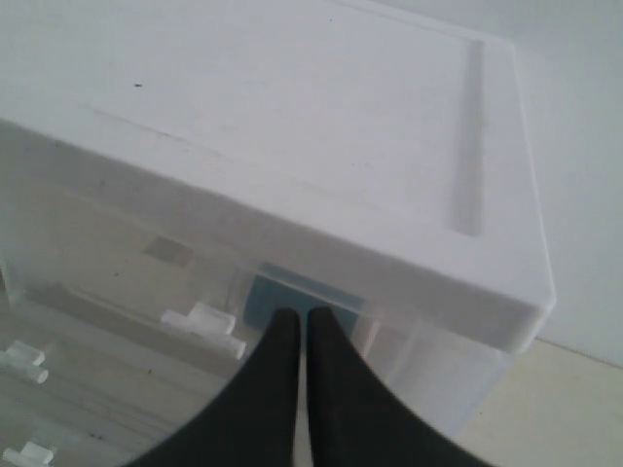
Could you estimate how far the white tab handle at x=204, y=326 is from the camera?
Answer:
Maybe 15.6cm.
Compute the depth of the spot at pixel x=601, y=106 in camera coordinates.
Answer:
Close to 31.4cm.
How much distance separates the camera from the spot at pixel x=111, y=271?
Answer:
17.9cm.
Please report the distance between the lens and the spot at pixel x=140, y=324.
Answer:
Close to 18.4cm.
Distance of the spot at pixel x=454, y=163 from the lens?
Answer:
16.7cm, roughly.
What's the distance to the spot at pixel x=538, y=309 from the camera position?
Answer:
Roughly 11.6cm from the viewpoint.
